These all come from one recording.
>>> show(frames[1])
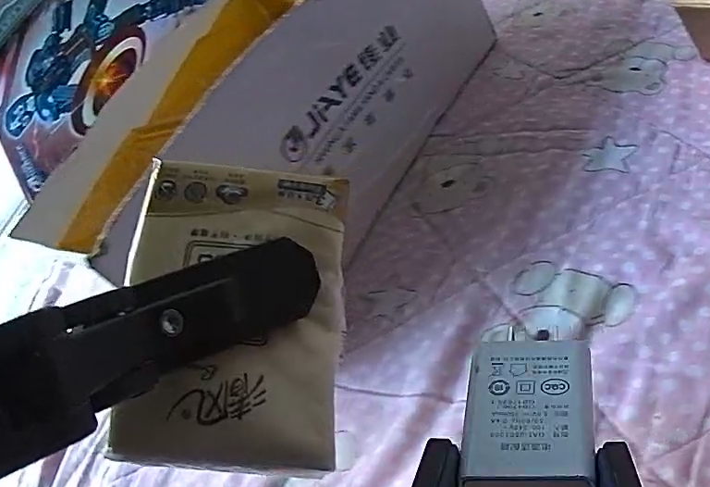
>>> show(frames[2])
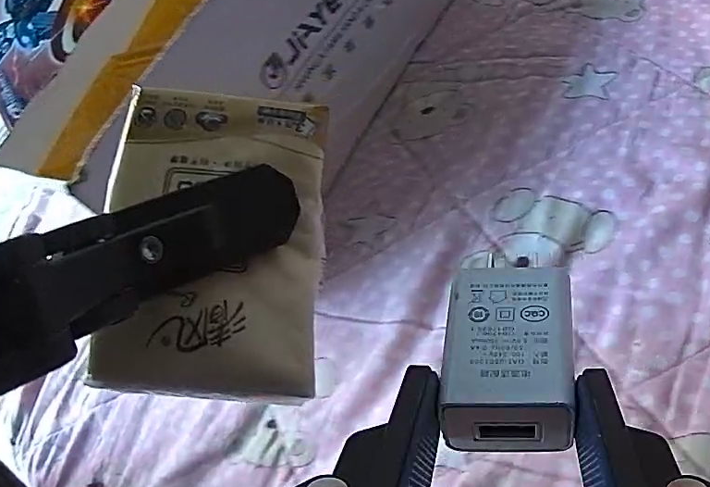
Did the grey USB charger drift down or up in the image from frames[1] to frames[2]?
Up.
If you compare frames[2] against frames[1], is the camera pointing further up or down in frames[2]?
Down.
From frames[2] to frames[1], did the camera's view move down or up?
Up.
